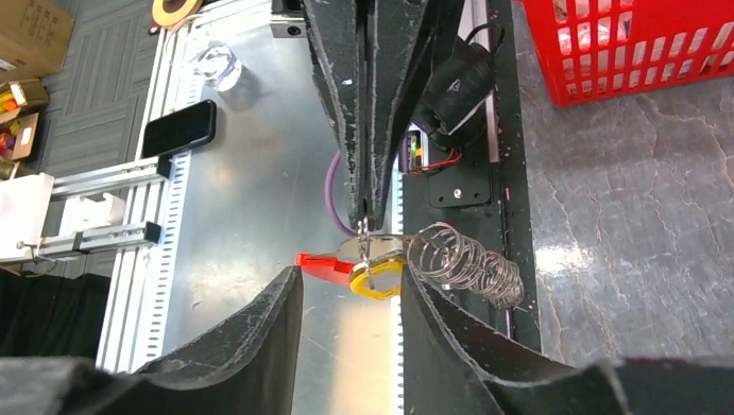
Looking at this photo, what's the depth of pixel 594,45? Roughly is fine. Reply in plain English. The camera sees pixel 594,45 at a depth of 16 inches.
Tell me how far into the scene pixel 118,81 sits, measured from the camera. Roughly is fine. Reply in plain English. Pixel 118,81 sits 89 inches from the camera.
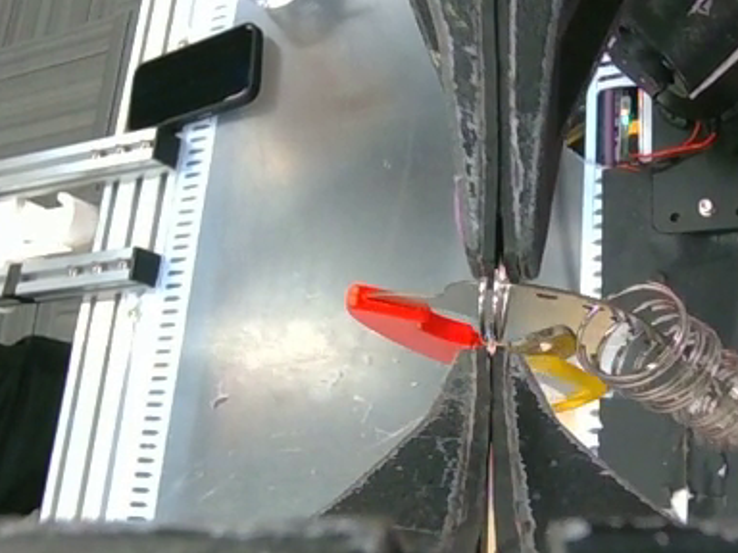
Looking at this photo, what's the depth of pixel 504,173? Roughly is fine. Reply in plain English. The camera sees pixel 504,173 at a depth of 5 inches.
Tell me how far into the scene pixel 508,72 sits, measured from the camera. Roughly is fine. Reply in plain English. Pixel 508,72 sits 5 inches from the camera.
